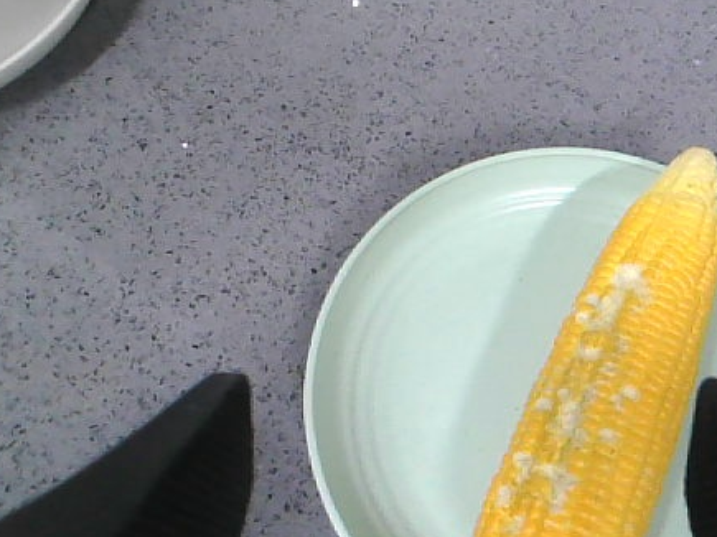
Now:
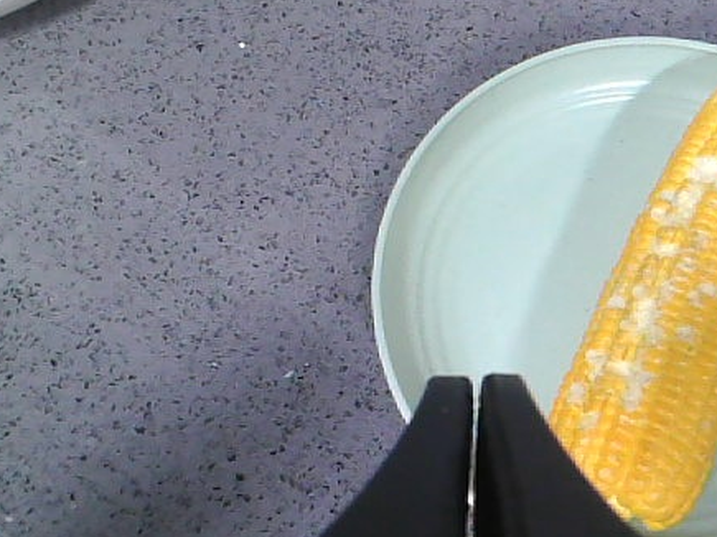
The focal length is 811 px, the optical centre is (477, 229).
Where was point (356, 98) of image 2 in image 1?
[297, 197]
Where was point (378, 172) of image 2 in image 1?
[315, 270]
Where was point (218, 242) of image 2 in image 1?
[151, 341]
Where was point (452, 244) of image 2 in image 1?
[386, 344]
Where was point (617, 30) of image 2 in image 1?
[548, 138]
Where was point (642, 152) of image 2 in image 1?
[570, 255]
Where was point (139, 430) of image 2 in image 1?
hidden
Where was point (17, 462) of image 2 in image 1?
out of view
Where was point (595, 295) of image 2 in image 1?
[524, 397]
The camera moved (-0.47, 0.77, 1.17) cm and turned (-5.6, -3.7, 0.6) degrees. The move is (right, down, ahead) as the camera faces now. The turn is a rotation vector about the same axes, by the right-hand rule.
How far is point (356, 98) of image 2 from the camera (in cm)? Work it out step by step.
Match in image 1: (297, 197)
Lens distortion: small
Corrected for the turn = (297, 197) rotated by (5.6, 3.7, -0.6) degrees = (349, 120)
Shift in y = 120 − 98 = 22 px
Pixels from centre = 120 − 229 = -109 px
Depth = (focal length × move down − pixels from centre × move ahead) ÷ shift = (811 × 0.77 − (-109) × 1.17) ÷ 22 = (624.47 − (-127.53)) ÷ 22 = 752 ÷ 22 = 34.2 cm
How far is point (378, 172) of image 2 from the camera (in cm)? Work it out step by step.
Match in image 1: (315, 270)
Lens distortion: small
Corrected for the turn = (315, 270) rotated by (5.6, 3.7, -0.6) degrees = (369, 192)
Shift in y = 192 − 172 = 20 px
Pixels from centre = 192 − 229 = -37 px
Depth = (focal length × move down − pixels from centre × move ahead) ÷ shift = (811 × 0.77 − (-37) × 1.17) ÷ 20 = (624.47 − (-43.29)) ÷ 20 = 667.76 ÷ 20 = 33.4 cm
